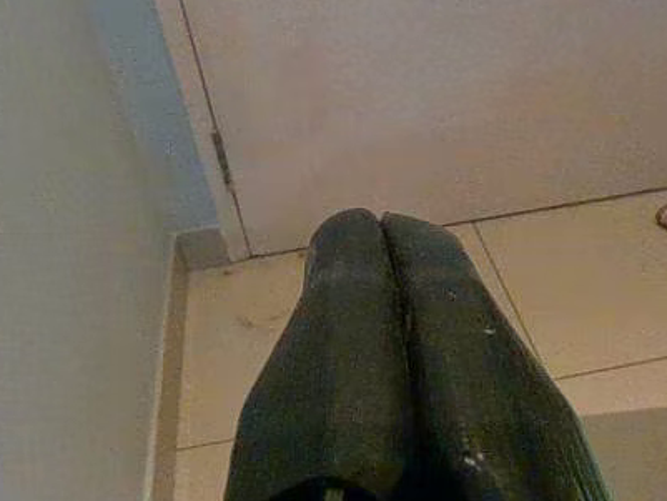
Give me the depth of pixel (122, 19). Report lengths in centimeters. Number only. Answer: 91
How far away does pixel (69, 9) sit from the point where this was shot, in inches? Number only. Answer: 33
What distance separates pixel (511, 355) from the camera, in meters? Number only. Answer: 0.07
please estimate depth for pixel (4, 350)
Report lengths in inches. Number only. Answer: 22
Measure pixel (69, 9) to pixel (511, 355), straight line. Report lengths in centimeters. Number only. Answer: 90
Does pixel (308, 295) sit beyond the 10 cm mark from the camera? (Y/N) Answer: N.
